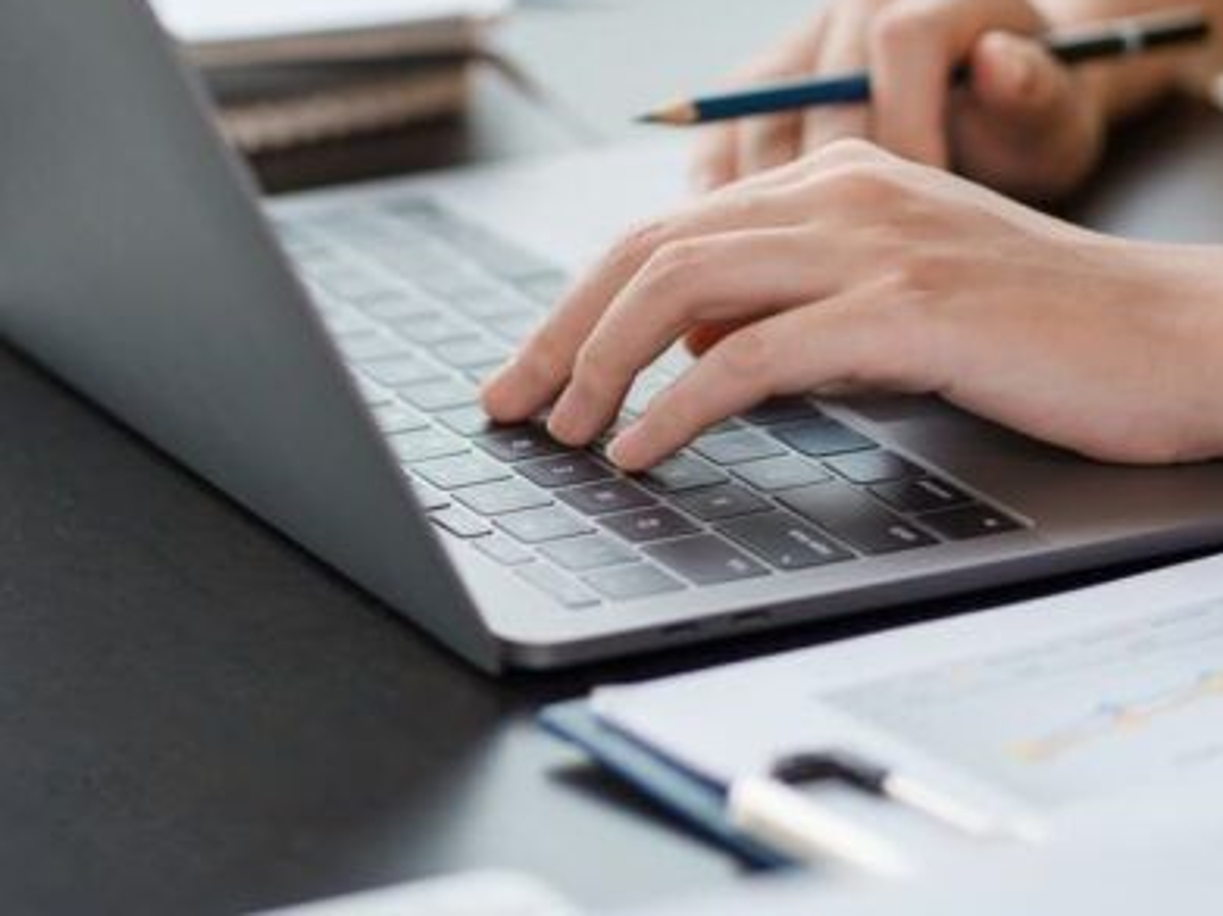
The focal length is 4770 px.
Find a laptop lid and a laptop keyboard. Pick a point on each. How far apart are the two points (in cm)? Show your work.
Laptop lid: at (1, 64), depth: about 104.2 cm
Laptop keyboard: at (564, 495), depth: about 102.3 cm
Offset in the image plane: about 15.3 cm
Depth offset = 104.2 - 102.3 = 1.9 cm
Total distance = sqrt(offset in the image plane^2 + depth offset^2) = sqrt(15.3^2 + 1.9^2) = 15.4 cm
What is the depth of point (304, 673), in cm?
97.2
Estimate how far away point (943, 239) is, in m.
1.059
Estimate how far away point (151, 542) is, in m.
1.036
